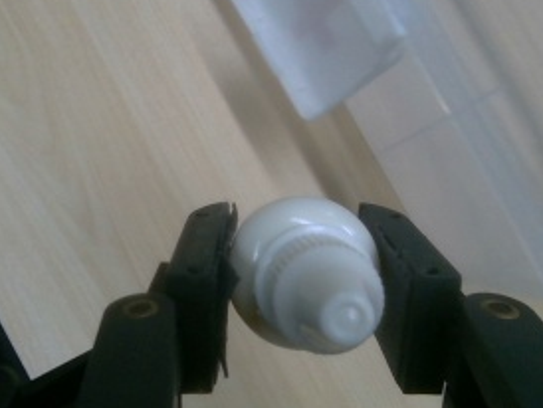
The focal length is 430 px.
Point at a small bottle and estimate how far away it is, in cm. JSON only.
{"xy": [308, 294], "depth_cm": 7.0}
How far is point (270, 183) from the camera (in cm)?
23.4
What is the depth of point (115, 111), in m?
0.228
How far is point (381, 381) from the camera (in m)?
0.234
